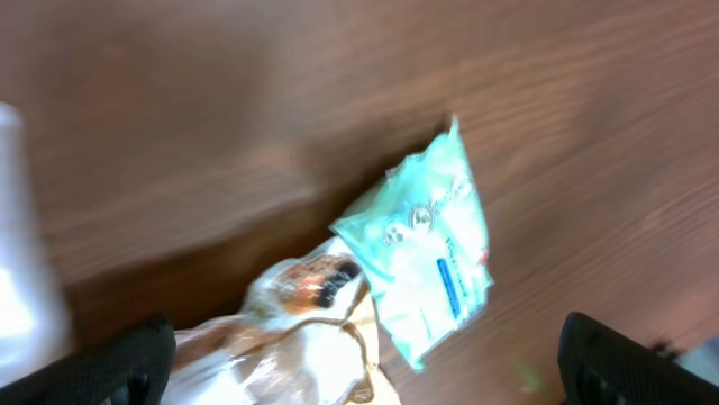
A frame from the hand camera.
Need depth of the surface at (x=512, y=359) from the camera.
29.5cm.
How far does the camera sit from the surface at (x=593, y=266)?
28.0cm.
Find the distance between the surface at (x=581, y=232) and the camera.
25.7cm.
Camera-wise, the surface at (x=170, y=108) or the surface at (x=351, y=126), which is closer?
The surface at (x=170, y=108).
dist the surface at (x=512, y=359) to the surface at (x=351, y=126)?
24.2cm.
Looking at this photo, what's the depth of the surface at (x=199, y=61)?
13.6cm.
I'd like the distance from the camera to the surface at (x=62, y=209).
14.0cm.
